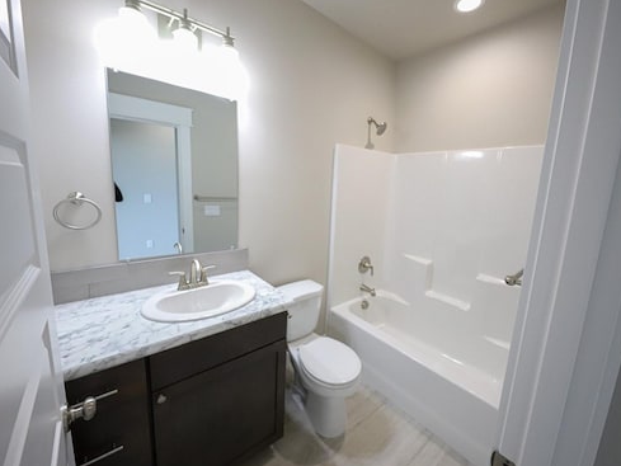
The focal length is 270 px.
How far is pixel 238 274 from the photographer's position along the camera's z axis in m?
1.66

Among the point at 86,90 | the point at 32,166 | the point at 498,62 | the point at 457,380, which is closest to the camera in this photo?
the point at 32,166

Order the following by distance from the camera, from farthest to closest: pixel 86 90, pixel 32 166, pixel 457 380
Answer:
pixel 457 380, pixel 86 90, pixel 32 166

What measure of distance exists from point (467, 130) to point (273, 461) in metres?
2.46

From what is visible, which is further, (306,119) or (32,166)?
(306,119)

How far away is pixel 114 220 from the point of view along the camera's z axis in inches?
51.9

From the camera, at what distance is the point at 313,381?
1.51 metres

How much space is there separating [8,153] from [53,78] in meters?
0.97

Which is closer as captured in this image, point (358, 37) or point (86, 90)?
point (86, 90)

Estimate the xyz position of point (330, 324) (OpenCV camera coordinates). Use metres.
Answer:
(0.18, 0.73, 2.21)

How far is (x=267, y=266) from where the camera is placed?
1.86m

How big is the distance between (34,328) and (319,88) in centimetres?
190

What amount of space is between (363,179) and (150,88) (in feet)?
4.96

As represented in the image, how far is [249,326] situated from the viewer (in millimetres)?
1192

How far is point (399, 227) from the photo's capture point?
2395 millimetres

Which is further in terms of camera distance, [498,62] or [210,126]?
[498,62]

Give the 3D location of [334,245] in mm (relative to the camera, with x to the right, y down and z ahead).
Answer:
(202, 93, 2146)

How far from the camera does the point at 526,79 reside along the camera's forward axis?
1.69 meters

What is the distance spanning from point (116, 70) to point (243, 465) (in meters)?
1.97

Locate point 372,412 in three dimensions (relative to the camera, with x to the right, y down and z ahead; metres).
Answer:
(0.41, 1.14, 1.76)

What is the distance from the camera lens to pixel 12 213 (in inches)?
17.2

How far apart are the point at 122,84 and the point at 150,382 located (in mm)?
1250

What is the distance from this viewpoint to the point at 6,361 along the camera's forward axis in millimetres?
373
